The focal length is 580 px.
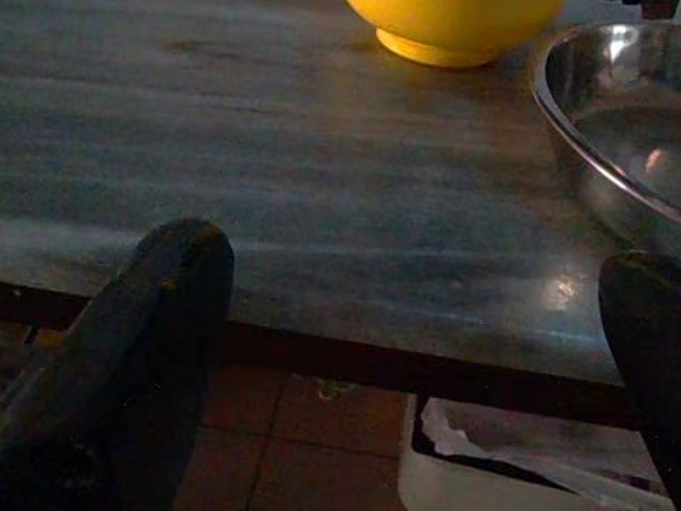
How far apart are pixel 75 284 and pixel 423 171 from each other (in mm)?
94

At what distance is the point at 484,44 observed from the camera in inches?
7.96

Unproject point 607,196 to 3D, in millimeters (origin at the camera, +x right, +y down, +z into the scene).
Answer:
(68, -15, 143)

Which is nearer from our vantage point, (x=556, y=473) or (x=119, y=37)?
(x=119, y=37)

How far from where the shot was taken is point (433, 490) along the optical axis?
2.435ft

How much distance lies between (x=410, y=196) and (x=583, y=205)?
1.89 inches

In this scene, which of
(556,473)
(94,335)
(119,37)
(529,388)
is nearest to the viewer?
(94,335)

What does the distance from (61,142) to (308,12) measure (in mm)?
121

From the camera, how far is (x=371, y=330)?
13.2cm

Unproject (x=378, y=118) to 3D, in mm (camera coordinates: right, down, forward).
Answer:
(12, -44, 183)

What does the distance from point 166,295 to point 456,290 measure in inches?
3.00

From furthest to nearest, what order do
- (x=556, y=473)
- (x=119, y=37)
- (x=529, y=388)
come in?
(x=556, y=473), (x=119, y=37), (x=529, y=388)

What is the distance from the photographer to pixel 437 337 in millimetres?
130

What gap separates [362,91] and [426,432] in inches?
21.74

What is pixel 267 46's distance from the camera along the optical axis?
213 millimetres

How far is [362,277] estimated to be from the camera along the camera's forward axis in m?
0.134

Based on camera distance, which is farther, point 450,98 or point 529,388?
point 450,98

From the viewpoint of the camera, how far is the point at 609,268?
9.6cm

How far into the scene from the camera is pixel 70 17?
0.721 ft

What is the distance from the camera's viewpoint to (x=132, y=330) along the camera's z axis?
0.068 meters

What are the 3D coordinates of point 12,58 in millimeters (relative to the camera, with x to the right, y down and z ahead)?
(-109, -65, 195)

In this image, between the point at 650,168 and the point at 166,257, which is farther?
the point at 650,168
